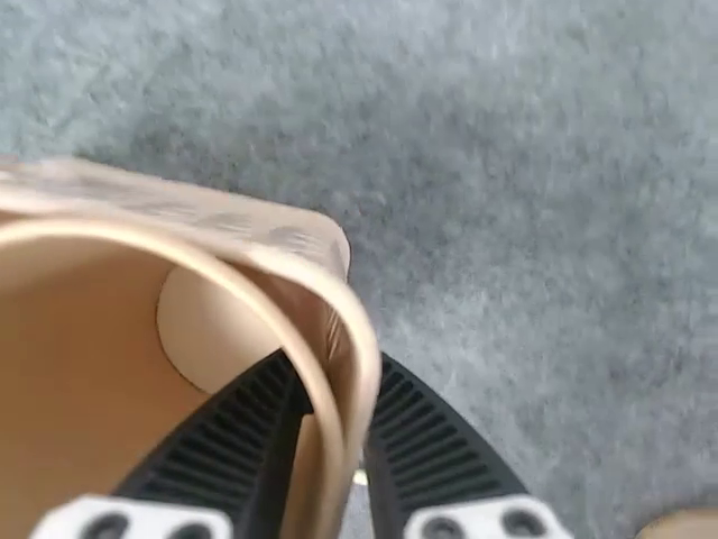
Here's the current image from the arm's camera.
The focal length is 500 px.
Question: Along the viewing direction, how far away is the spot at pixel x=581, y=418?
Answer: 245 millimeters.

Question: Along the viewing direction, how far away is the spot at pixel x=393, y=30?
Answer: 233 millimeters.

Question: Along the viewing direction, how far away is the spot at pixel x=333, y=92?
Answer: 234 millimeters.

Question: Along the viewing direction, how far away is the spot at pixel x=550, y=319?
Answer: 242 millimeters.

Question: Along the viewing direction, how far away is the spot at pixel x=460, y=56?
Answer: 235 millimeters.

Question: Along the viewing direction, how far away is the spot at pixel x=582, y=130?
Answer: 238 millimeters.

